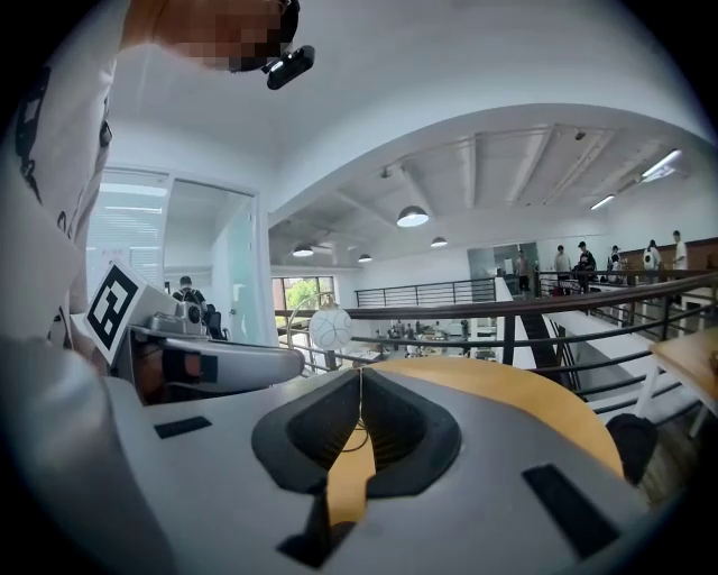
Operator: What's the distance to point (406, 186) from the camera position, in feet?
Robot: 11.8 feet
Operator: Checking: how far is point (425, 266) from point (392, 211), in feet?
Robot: 7.5 feet
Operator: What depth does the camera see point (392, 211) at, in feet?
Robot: 15.0 feet
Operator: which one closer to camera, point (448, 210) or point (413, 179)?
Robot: Point (413, 179)
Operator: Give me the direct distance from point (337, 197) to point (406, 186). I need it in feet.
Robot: 5.4 feet
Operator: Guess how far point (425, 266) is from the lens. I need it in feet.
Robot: 18.8 feet
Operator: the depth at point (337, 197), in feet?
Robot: 11.9 feet
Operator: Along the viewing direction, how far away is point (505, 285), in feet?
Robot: 12.8 feet
